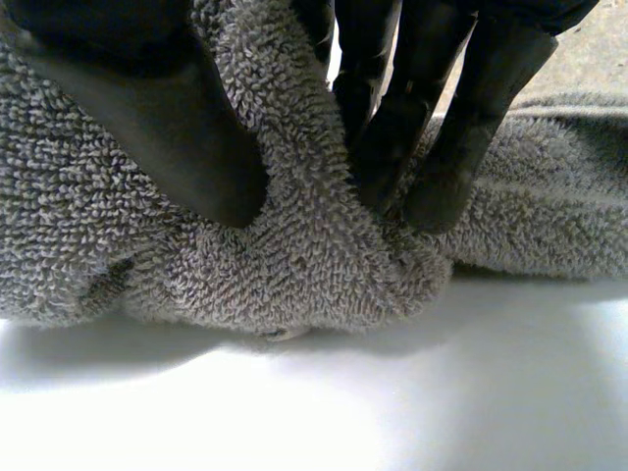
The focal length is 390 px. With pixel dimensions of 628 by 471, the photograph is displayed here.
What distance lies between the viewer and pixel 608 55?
500 mm

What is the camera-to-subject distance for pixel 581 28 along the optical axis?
1.682 feet
